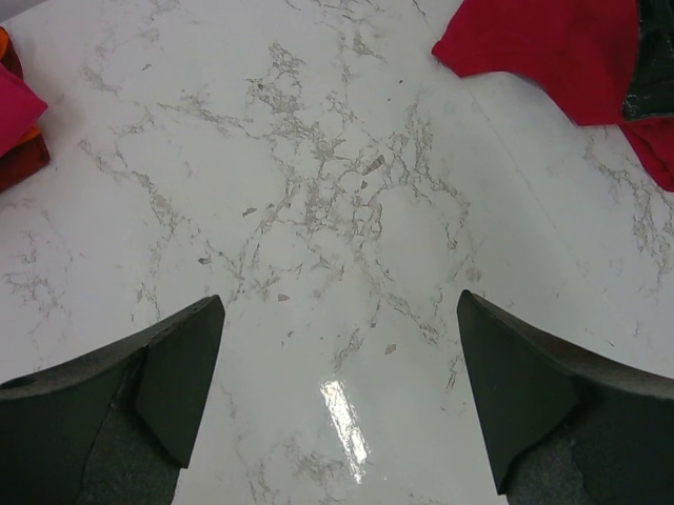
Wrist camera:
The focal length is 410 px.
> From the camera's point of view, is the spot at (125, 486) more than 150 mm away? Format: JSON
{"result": false}
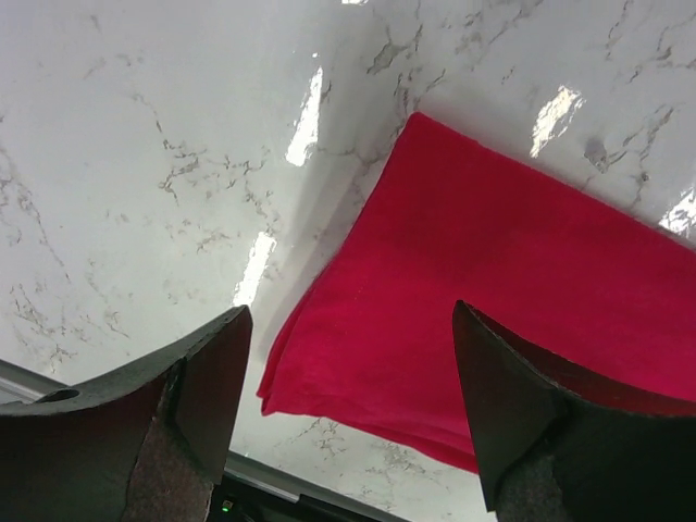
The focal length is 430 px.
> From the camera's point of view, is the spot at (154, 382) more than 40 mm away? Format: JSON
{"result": true}
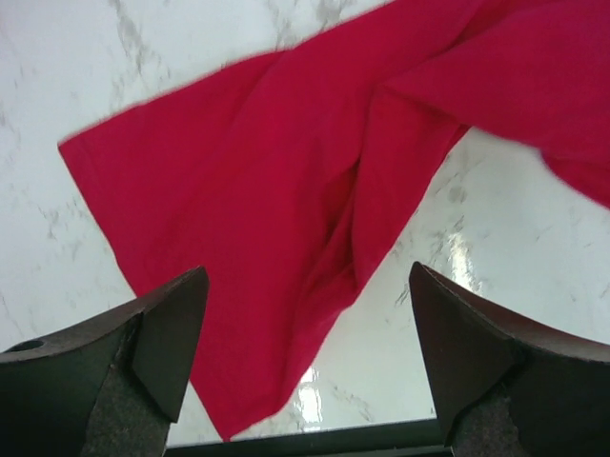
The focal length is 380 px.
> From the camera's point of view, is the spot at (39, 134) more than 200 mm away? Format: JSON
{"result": true}
